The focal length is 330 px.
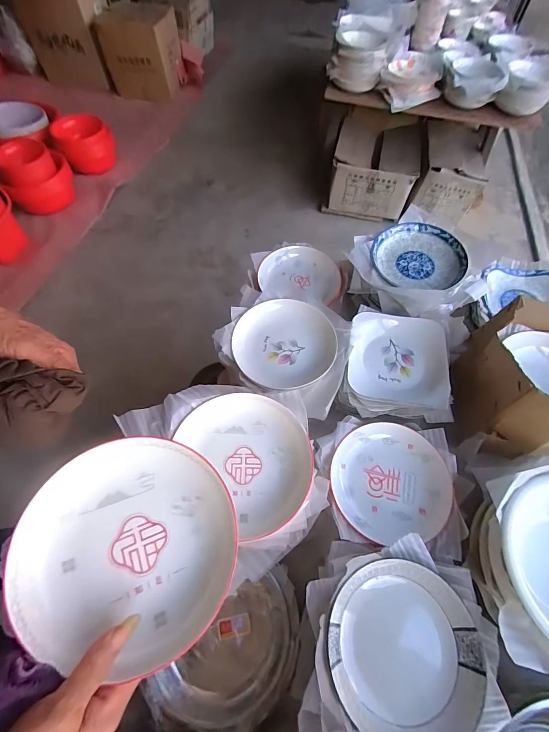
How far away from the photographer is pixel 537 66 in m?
1.251

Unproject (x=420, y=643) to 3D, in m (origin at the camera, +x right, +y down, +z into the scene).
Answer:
(0.206, 0.390, 0.470)

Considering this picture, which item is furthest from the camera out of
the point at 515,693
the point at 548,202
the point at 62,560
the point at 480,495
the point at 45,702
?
the point at 548,202

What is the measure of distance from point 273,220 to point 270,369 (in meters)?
1.416

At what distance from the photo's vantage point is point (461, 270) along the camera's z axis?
717mm

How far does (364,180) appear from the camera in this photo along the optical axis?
1642mm

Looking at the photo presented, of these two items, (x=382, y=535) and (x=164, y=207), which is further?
(x=164, y=207)

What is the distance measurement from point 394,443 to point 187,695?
1.618 ft

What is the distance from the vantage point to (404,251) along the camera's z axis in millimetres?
786

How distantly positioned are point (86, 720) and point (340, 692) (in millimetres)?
308

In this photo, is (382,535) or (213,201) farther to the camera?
(213,201)

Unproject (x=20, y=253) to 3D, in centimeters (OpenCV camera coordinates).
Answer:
(-116.1, -51.3, 152.6)

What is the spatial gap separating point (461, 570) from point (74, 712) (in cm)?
47.2

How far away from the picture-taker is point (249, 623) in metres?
0.537

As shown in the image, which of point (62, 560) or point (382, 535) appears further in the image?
point (382, 535)

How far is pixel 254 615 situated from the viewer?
0.543 meters

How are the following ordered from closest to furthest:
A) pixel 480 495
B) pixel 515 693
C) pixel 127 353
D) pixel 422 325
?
pixel 515 693
pixel 480 495
pixel 422 325
pixel 127 353

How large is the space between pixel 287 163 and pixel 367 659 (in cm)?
242.4

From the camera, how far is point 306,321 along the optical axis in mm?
671

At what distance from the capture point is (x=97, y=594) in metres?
0.327

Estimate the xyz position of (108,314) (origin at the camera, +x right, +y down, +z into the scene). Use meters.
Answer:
(-0.725, -0.225, 1.458)

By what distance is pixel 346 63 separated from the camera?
4.428ft

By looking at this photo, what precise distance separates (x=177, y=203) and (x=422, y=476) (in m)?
1.877
